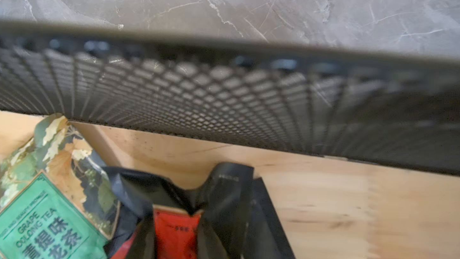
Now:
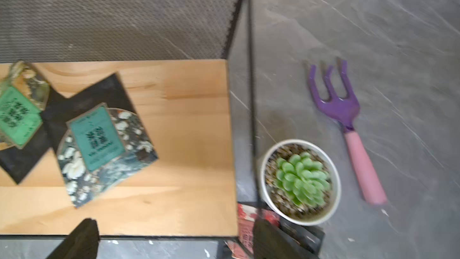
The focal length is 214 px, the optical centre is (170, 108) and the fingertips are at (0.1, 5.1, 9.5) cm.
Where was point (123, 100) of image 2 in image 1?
[279, 248]
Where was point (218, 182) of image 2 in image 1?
out of view
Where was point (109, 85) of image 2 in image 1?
[249, 207]
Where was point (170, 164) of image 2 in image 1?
out of view
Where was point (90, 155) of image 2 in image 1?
out of view
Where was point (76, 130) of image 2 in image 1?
out of view
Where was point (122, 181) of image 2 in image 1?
out of view
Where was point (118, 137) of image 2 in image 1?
out of view
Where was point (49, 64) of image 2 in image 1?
[117, 130]
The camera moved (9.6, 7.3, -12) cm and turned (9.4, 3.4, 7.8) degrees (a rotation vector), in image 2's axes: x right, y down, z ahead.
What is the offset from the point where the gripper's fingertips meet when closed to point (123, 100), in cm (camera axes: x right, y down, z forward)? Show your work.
Same point in image 1: (279, 248)
Lens distortion: small
Corrected for the turn = (279, 248) rotated by (-9.4, -3.4, -7.8) degrees = (298, 281)
Parallax in y = 281 - 100 = 181 px
Pixels from centre = 281 - 108 = 173 px
Depth = (focal length * move down - pixels from centre * move ahead) / parallax = (214 * 7.3 - 173 * (-12)) / 181 = (1562.2 - (-2076)) / 181 = 3638.2 / 181 = 20.1 cm
Right of the camera = (x - centre x) * depth / focal length = (123 - 170) * 20.1 / 214 = -4.4 cm
Down from the camera = (y - centre y) * depth / focal length = (100 - 108) * 20.1 / 214 = -0.8 cm
Offset = (right, down, depth) - fingertips = (-4.4, -0.8, 20.1) - (0.1, 5.1, 9.5) = (-4.5, -5.9, 10.6) cm
Between the fingers? no
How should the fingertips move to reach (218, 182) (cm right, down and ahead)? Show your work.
Same point in image 1: out of view, so can't triangulate
Estimated depth ~ 18.6 cm
Right of the camera ~ 4.1 cm
Down from the camera ~ 6.0 cm
Offset = (right, down, depth) - fingertips = (4.1, 6.0, 18.6) - (0.1, 5.1, 9.5) = (4.0, 0.9, 9.1) cm
Between the fingers? no
